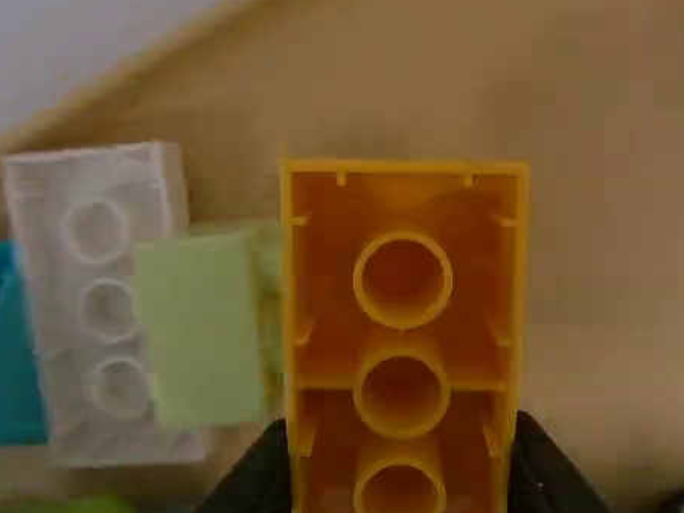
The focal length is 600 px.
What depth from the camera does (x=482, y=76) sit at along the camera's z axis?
11.8cm

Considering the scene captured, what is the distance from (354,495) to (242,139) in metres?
0.076

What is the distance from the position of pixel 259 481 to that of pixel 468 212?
0.043m

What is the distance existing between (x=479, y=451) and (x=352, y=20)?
8.5 centimetres

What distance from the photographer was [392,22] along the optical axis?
0.388 feet

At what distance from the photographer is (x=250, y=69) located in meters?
0.123

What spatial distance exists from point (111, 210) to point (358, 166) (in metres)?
0.065

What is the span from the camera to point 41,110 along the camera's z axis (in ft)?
0.444

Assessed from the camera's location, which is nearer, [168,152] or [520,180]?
[520,180]

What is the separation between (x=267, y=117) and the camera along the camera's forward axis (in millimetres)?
125

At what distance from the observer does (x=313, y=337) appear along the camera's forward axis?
8.6cm

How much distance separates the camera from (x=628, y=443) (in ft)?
0.415

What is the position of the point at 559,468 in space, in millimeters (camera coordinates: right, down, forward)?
(27, 26, 72)

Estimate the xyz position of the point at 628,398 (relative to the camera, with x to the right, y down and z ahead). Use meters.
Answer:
(0.062, 0.031, 0.125)

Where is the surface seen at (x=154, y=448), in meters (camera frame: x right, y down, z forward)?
(-0.037, 0.038, 0.124)

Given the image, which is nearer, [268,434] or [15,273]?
[268,434]

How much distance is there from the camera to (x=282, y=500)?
7.9cm

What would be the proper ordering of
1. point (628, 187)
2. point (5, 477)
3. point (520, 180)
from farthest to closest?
point (5, 477) → point (628, 187) → point (520, 180)

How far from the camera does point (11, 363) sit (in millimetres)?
119

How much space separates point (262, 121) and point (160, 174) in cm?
2.4

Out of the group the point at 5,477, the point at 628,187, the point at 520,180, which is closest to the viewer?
the point at 520,180

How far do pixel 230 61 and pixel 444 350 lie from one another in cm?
7.6

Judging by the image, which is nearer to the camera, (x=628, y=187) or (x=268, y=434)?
(x=268, y=434)
